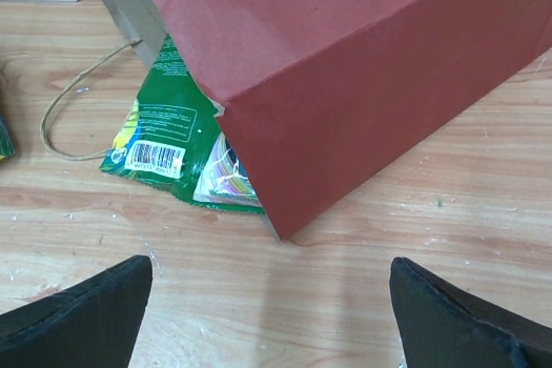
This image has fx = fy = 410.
| the green packet at pixel (170,147) from gripper fingertips | 12.5cm |
